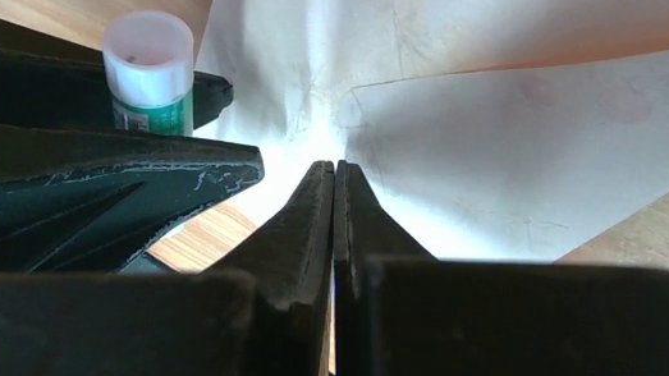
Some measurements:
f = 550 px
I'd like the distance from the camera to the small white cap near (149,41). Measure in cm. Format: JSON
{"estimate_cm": 12}
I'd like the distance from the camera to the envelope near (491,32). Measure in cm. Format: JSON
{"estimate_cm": 11}
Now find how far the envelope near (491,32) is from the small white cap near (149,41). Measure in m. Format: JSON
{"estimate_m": 0.07}
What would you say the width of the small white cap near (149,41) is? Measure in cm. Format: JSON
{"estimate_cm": 2}
